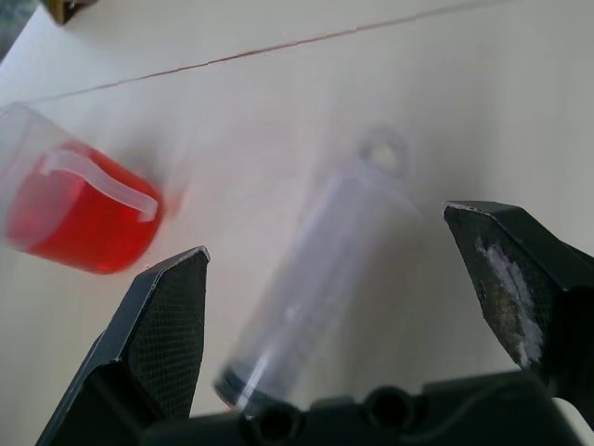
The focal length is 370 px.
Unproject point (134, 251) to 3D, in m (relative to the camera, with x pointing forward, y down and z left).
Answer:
(0.257, 0.020, 0.111)

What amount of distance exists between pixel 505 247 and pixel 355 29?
0.796 feet

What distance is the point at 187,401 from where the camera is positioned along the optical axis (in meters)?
0.074

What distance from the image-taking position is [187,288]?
0.287 feet

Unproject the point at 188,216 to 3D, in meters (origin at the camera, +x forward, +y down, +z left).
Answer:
(0.246, -0.005, 0.069)

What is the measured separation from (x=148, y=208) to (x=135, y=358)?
21.2 cm

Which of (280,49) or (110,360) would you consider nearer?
(110,360)

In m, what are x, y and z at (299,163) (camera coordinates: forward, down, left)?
(0.221, -0.036, -0.004)

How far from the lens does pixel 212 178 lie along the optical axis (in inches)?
9.97

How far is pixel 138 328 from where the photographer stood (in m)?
0.065

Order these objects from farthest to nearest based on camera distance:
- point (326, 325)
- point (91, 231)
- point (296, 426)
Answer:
point (91, 231) > point (326, 325) > point (296, 426)

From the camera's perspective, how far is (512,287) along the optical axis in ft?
0.232

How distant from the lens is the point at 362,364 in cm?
15.6

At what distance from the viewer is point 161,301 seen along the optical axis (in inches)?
2.89

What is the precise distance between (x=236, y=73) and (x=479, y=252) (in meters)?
0.266

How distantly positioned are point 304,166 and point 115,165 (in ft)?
0.446

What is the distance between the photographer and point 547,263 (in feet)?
0.204

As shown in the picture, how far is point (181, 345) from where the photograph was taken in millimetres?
77

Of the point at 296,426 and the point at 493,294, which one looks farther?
the point at 493,294

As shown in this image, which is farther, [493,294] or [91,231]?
[91,231]

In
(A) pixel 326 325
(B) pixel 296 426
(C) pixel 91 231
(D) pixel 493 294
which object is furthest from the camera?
(C) pixel 91 231

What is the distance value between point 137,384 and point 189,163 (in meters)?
0.225
